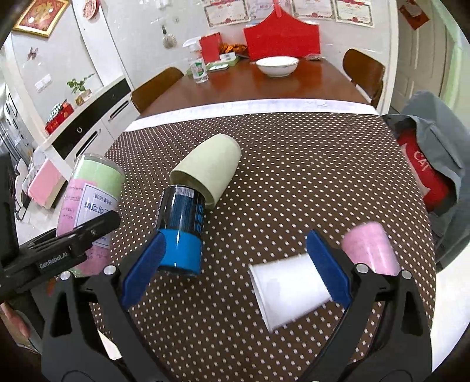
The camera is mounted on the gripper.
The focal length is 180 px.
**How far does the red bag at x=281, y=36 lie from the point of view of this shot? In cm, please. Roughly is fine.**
Approx. 70 centimeters.

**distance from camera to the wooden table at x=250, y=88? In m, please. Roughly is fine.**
Approx. 0.54 meters.

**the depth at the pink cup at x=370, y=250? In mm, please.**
Approx. 130 millimeters.

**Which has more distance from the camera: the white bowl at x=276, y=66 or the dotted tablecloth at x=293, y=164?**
The white bowl.

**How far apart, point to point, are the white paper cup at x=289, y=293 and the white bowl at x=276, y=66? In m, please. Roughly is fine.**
Approx. 0.65 meters.

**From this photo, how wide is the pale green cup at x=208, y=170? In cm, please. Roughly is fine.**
Approx. 7 centimeters.

